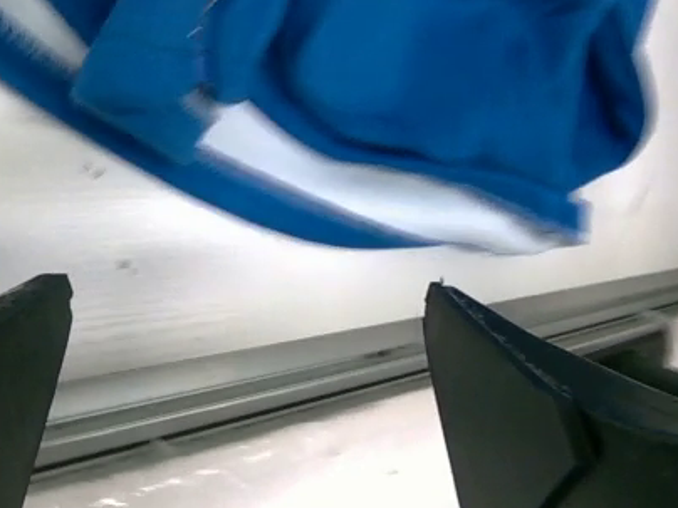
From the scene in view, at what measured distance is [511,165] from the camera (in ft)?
1.131

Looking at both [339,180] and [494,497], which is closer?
[494,497]

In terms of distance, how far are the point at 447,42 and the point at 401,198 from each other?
7.6 cm

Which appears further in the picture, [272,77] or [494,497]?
[272,77]

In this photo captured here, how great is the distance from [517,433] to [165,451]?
0.216m

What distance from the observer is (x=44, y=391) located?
0.133 metres

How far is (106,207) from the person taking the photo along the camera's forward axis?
0.241 metres

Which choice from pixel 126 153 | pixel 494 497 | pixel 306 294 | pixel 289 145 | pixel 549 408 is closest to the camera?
pixel 549 408

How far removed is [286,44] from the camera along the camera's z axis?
259mm

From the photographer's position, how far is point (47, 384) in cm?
13.4

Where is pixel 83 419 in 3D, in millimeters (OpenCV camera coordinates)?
(-101, 66, 254)

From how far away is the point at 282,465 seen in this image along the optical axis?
32.8cm

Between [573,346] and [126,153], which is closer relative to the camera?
[126,153]

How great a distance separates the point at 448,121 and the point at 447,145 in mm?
11

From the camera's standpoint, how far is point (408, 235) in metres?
0.348

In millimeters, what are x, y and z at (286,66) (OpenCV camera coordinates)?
(-22, -76, 264)

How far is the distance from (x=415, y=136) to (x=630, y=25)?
0.643ft

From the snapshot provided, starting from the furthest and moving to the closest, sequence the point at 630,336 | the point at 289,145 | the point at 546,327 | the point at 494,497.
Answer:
the point at 630,336 → the point at 546,327 → the point at 289,145 → the point at 494,497

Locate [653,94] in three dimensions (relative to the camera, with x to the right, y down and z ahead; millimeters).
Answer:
(256, -131, 559)

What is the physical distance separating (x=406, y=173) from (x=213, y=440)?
0.503 feet

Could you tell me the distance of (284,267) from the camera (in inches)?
12.17

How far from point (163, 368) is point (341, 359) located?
0.108 metres

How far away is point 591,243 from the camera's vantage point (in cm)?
52.5
